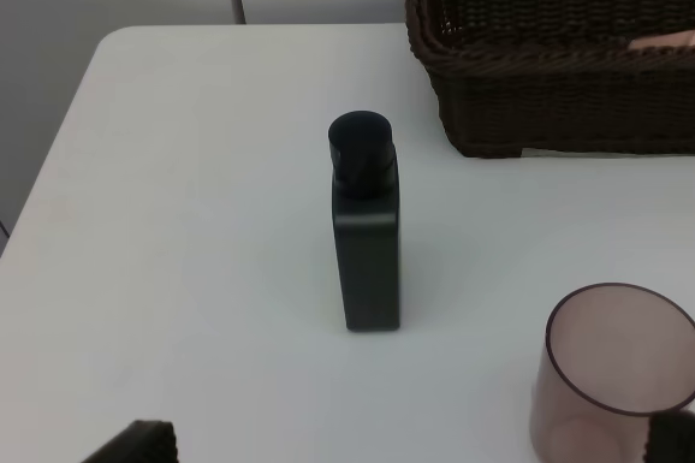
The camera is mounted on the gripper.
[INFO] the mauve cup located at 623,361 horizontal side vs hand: right
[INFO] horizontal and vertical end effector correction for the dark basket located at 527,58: 3.2 inches to the right and 0.5 inches up
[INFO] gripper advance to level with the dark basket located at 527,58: 14.2 inches
